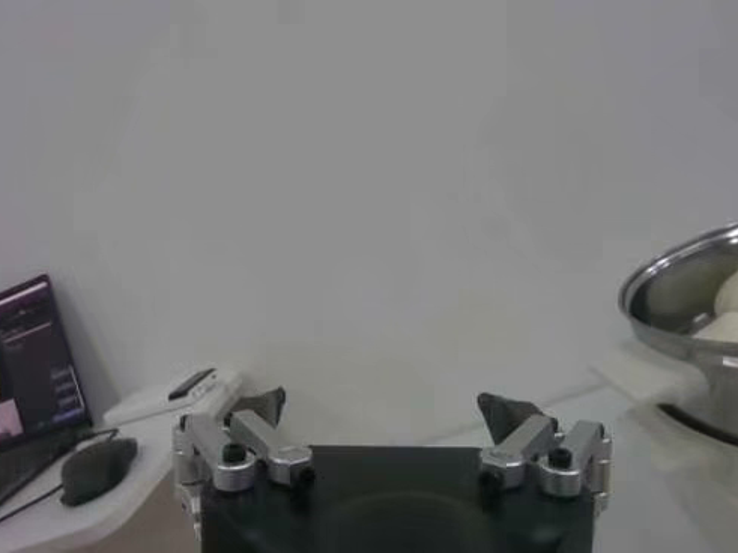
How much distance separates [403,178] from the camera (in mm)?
692

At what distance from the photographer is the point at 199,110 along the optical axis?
0.71 meters

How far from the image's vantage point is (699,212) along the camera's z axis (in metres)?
0.65

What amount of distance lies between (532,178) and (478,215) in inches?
3.42

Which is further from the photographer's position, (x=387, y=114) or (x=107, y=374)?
(x=107, y=374)

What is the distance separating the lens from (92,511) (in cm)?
46.7

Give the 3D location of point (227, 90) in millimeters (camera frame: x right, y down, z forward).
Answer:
(-201, -263, 699)

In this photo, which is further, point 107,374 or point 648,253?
point 107,374

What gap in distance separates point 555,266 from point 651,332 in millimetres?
343

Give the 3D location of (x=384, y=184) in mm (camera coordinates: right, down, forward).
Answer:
(21, -130, 696)

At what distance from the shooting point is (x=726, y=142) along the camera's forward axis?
0.63 meters

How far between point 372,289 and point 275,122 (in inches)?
10.80

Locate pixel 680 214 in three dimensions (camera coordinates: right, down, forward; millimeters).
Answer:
(413, -83, 654)

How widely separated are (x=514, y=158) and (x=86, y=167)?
0.63 m

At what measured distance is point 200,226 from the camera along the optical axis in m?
0.74

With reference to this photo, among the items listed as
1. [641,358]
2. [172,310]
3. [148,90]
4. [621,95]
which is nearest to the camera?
[641,358]

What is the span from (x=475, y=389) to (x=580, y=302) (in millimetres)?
196

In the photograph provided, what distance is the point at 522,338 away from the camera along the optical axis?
0.71m

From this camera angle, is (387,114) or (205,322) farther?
(205,322)

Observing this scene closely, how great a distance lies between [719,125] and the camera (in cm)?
62.7

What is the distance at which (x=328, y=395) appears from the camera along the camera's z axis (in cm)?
76.6

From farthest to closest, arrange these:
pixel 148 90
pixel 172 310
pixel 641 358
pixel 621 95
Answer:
1. pixel 172 310
2. pixel 148 90
3. pixel 621 95
4. pixel 641 358

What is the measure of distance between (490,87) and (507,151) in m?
0.09
